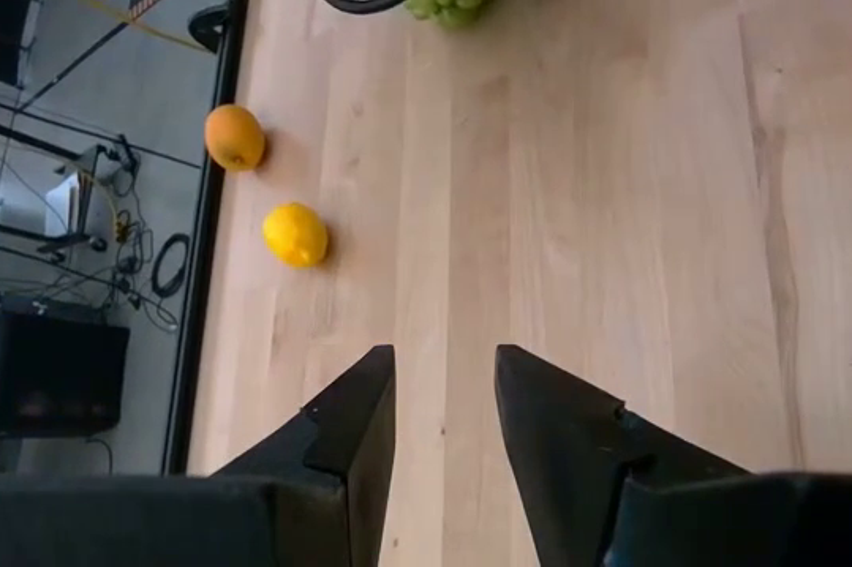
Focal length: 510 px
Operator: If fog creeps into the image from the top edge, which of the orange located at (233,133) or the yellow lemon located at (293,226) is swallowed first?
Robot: the orange
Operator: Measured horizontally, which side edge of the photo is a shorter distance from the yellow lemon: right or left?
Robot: left
